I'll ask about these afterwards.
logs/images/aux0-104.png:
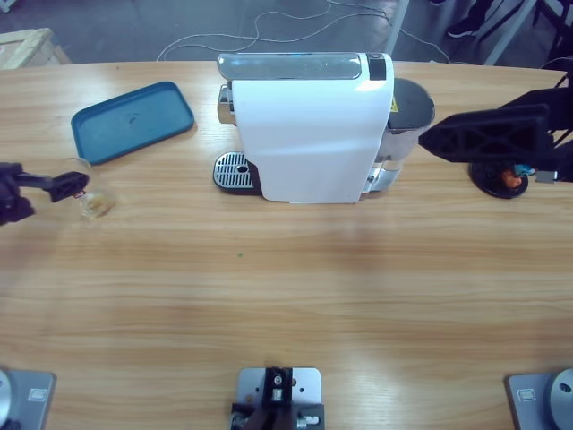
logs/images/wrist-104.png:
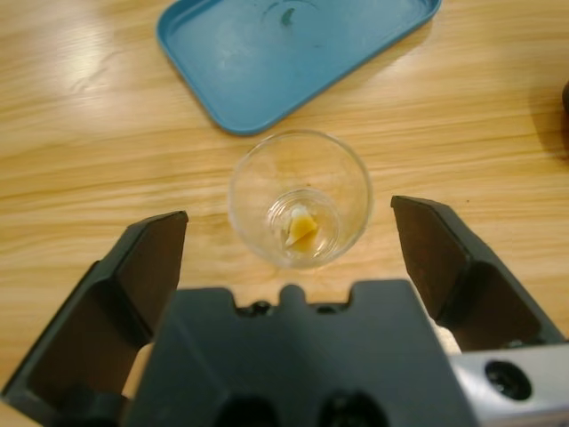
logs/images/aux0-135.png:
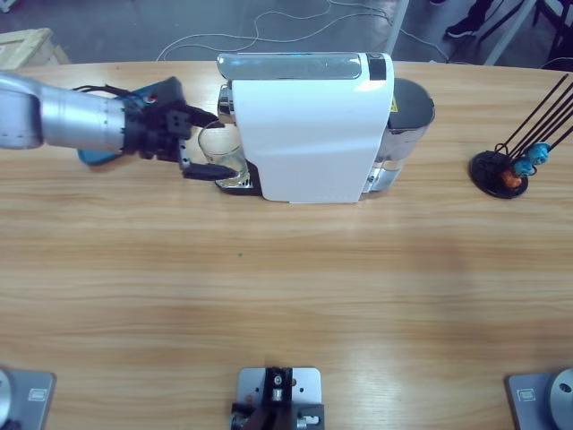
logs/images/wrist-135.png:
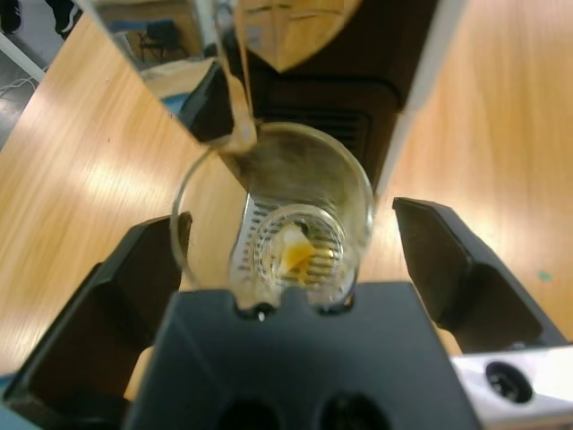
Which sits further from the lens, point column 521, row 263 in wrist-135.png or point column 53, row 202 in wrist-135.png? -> Point column 53, row 202 in wrist-135.png
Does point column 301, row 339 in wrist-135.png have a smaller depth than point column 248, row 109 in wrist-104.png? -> Yep
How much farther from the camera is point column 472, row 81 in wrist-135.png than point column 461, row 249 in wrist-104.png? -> 5.5in
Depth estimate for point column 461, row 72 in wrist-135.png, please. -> 8.7in
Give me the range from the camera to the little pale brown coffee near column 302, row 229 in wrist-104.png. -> 8.2in
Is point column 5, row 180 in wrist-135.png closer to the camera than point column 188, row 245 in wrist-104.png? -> Nope
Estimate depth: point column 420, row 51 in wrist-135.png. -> 2.6in
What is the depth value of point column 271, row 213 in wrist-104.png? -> 8.4in
